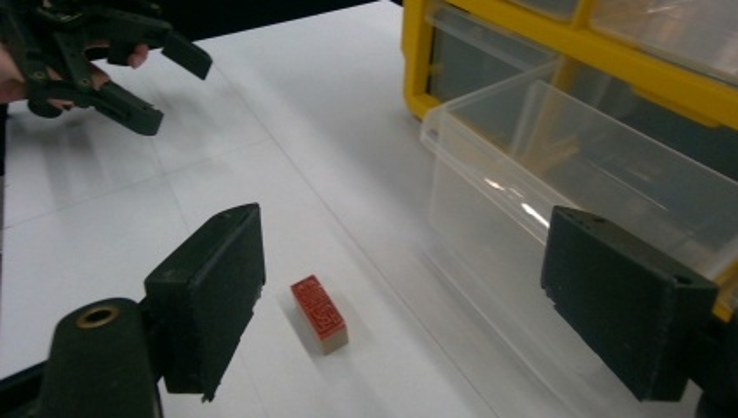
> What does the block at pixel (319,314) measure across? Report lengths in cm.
1.6
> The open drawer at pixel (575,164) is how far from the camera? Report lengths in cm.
20.2
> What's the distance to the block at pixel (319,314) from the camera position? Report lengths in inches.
7.6
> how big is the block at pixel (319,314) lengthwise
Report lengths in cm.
4.1
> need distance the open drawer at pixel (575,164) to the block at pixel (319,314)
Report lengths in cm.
15.6
